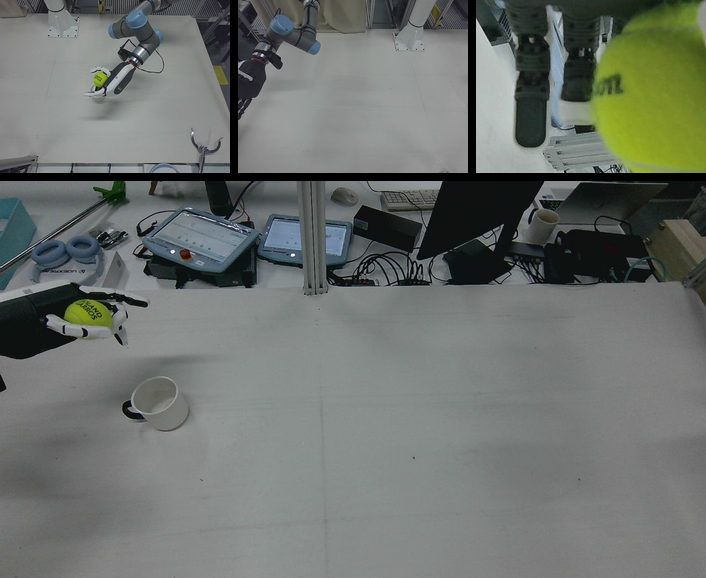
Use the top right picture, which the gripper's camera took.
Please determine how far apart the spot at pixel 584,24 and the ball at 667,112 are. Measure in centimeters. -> 8.0
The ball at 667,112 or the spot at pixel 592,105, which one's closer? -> ball at 667,112
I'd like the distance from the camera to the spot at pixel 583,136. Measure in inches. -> 25.1
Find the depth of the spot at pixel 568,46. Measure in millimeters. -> 184
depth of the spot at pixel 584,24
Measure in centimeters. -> 17.0
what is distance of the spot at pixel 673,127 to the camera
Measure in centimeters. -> 10.0
